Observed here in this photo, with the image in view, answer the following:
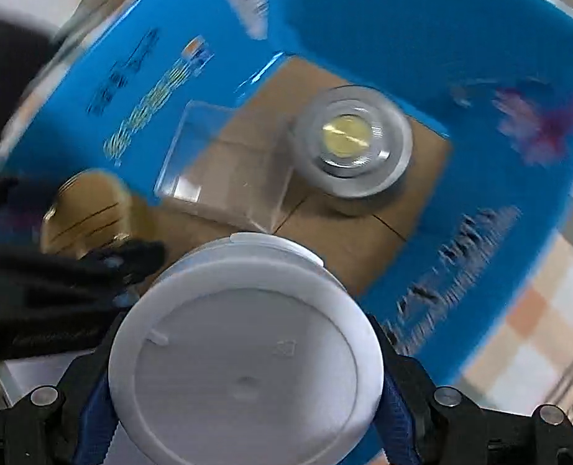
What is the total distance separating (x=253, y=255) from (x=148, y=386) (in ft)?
0.13

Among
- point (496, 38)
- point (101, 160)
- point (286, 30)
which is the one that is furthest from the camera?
point (286, 30)

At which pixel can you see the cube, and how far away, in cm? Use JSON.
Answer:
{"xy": [223, 166], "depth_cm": 26.4}

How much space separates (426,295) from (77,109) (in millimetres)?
217

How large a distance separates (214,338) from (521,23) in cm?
21.2

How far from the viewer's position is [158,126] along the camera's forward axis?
0.24 meters

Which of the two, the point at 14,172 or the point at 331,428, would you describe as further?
the point at 14,172

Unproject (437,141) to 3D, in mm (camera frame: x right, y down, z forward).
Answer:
(100, -58, 233)

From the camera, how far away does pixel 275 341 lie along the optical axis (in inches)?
3.22

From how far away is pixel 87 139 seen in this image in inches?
8.18

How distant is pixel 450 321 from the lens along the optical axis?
14.4 cm

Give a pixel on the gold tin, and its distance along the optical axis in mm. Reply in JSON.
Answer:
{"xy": [92, 209], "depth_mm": 185}

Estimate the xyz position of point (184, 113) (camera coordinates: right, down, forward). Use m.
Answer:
(-0.068, -0.081, 0.244)

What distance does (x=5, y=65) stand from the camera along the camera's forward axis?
2.42 inches

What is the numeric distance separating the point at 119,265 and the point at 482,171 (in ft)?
0.62

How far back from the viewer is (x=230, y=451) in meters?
0.08

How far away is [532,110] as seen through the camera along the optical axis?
0.567 feet

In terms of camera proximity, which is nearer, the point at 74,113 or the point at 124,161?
the point at 74,113

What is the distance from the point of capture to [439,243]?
195 mm

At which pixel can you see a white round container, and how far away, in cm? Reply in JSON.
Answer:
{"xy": [248, 370], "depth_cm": 8.2}
